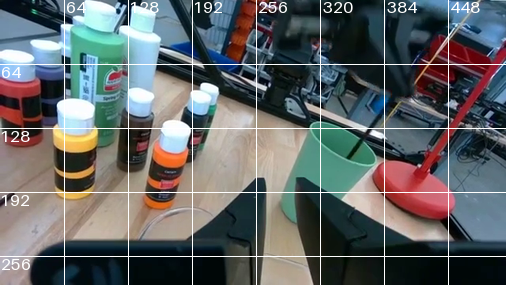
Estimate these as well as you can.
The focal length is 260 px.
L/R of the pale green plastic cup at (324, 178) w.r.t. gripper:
right
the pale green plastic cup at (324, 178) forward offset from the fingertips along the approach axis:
16 cm
